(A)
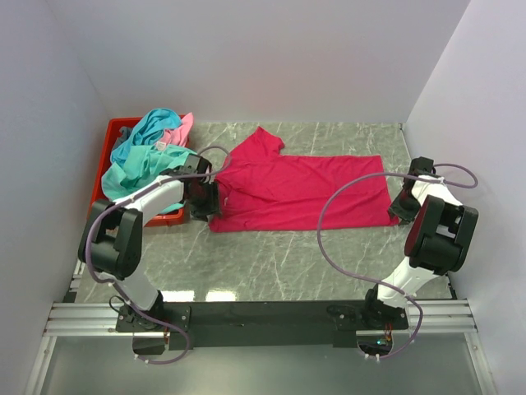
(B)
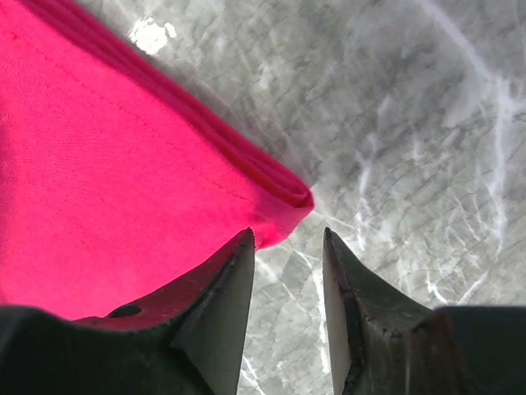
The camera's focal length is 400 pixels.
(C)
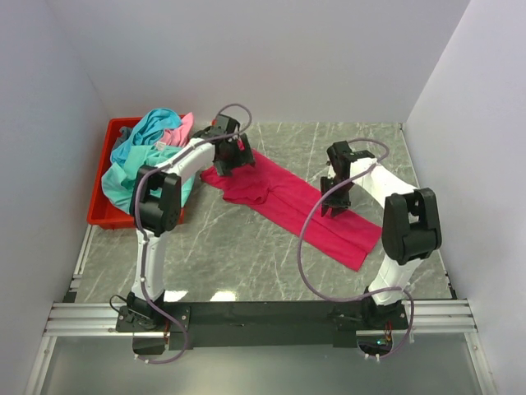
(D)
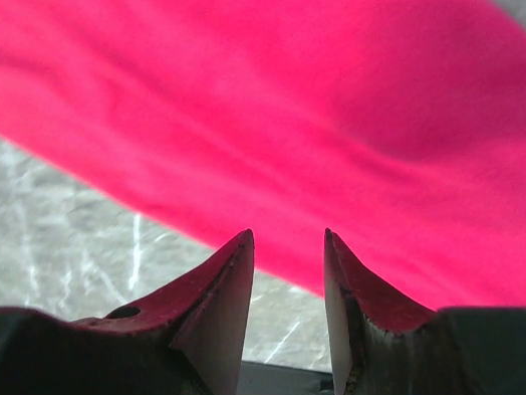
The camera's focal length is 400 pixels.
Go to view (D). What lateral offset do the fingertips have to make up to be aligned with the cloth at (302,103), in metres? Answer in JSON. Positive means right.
{"right_m": 0.006}
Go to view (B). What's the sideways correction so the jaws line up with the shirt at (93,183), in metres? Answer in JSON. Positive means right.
{"right_m": -0.077}
